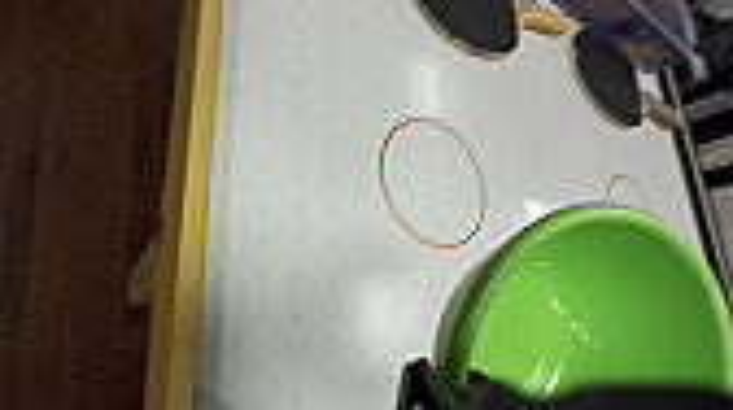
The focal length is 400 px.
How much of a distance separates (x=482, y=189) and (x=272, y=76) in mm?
228

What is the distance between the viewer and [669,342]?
0.18 meters

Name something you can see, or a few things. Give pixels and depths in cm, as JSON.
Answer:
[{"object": "green bowl", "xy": [595, 311], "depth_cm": 19.7}]

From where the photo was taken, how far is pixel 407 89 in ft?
1.24

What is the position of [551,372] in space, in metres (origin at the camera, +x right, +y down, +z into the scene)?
(0.092, 0.083, 0.196)

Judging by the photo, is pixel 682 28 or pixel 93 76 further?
pixel 93 76

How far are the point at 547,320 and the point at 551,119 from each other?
1.233 feet

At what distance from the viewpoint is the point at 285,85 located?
310mm

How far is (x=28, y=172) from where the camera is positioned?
84.6 centimetres

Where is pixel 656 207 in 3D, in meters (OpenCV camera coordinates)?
(0.434, 0.003, 0.592)

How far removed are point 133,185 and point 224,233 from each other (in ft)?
2.71

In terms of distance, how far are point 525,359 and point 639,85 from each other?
2.237 ft

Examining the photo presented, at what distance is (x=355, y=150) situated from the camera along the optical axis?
1.080 feet

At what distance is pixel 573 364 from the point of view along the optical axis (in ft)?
0.65

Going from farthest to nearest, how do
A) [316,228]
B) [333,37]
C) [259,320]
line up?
[333,37] → [316,228] → [259,320]

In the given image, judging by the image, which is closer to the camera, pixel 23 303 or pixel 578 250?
pixel 578 250

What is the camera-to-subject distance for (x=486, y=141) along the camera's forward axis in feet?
1.39

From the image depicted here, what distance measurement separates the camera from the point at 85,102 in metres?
0.93
